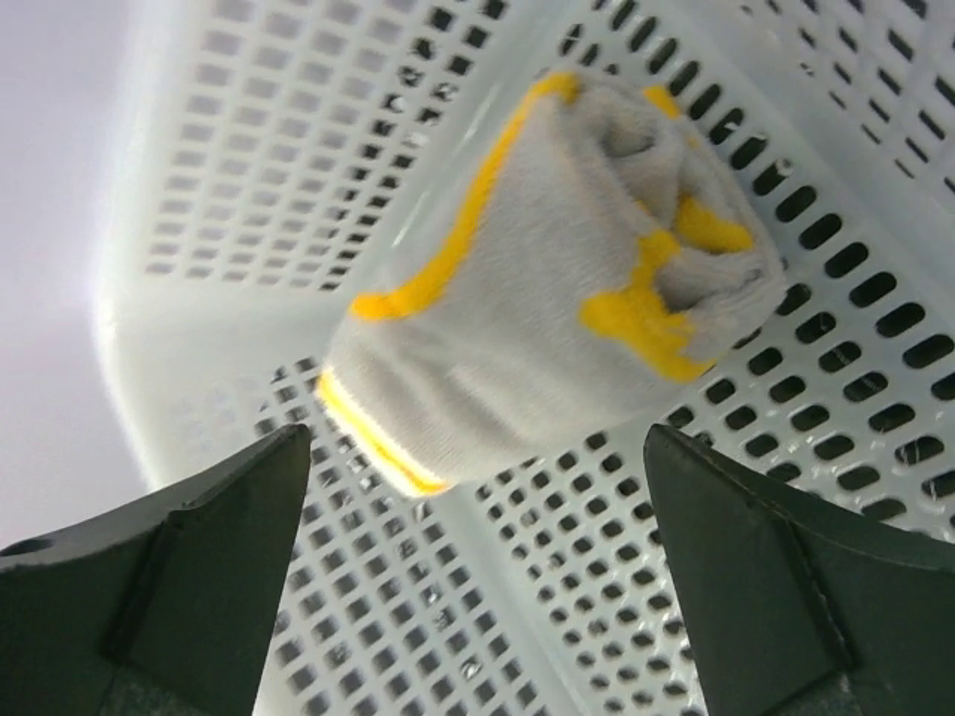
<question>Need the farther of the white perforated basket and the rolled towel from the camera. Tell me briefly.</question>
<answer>Looks like the white perforated basket.</answer>
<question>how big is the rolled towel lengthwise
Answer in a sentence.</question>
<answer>It's 13.6 cm long.</answer>
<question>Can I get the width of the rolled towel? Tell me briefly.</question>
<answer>6.7 cm wide.</answer>
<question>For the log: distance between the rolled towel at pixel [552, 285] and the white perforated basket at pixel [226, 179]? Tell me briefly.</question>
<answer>Around 13.1 cm.</answer>
